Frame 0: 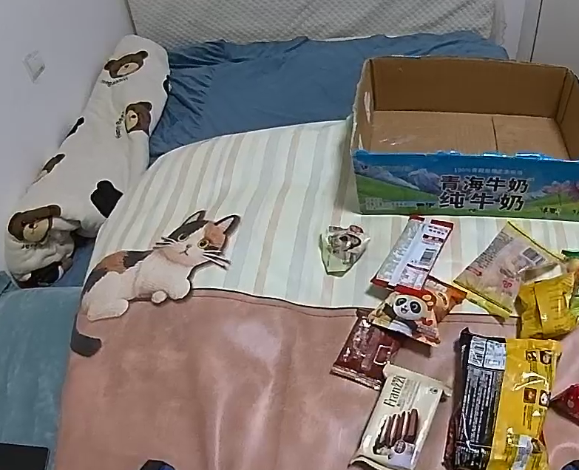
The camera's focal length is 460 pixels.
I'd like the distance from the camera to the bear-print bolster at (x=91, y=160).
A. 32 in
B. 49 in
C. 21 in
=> B.
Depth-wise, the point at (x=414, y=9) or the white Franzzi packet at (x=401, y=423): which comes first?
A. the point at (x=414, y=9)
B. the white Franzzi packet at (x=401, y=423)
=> B.
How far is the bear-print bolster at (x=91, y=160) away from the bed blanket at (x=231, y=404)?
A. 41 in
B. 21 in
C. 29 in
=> A.
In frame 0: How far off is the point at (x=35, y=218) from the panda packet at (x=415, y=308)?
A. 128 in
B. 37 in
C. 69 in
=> B.
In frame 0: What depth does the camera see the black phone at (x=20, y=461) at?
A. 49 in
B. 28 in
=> B.
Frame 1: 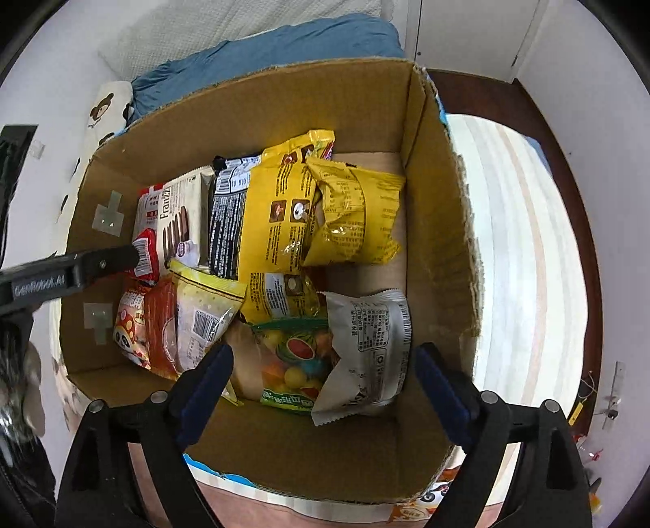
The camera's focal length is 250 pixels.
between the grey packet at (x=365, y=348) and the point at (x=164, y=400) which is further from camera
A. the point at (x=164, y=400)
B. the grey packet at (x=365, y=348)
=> B.
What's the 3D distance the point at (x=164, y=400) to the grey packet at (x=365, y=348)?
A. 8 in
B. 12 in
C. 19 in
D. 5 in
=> D.
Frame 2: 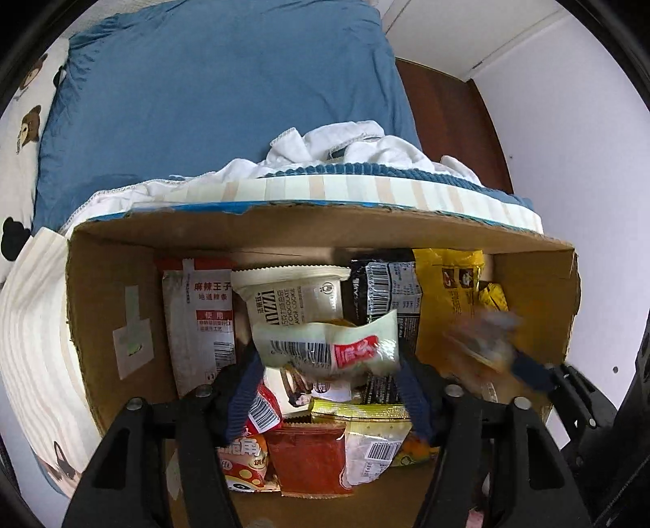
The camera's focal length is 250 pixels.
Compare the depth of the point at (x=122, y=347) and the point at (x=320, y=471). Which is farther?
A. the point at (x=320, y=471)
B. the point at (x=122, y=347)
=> A.
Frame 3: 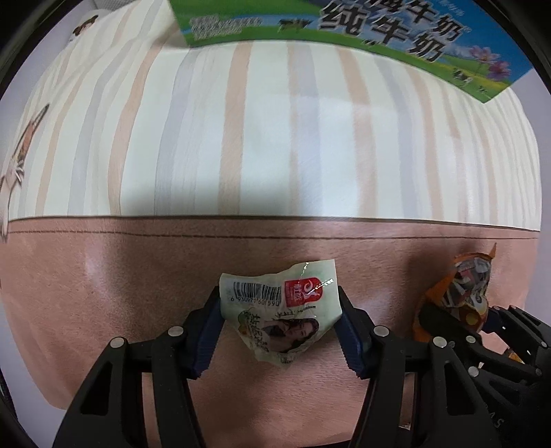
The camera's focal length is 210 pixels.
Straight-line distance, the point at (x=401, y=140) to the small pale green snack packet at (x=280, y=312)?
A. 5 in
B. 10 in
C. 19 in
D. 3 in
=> A.
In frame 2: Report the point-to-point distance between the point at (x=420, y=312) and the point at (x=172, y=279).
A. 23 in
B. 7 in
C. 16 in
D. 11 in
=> B.
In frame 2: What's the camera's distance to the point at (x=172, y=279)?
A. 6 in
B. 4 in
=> A.
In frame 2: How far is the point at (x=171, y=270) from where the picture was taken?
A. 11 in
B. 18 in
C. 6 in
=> C.
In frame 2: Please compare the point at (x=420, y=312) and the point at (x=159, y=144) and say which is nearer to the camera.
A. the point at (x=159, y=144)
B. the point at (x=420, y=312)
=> B.
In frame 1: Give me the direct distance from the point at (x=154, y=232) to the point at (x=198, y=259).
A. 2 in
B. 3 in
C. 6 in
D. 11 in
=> B.
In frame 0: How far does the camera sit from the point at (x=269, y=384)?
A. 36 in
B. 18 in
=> B.
